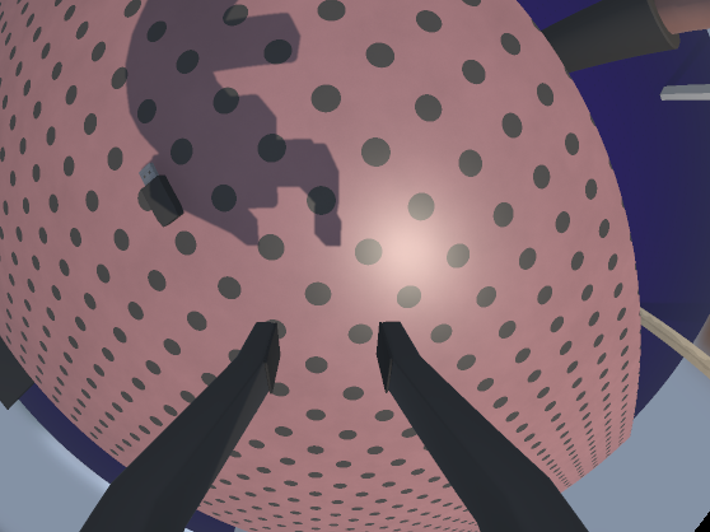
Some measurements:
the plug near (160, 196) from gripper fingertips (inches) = 5.5
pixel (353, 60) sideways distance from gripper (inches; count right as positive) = 0.6
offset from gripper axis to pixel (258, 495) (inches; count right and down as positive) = (-4.1, 14.1)
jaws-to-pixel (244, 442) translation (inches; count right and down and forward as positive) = (-3.6, 7.9, 3.2)
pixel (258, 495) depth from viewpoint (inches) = 11.4
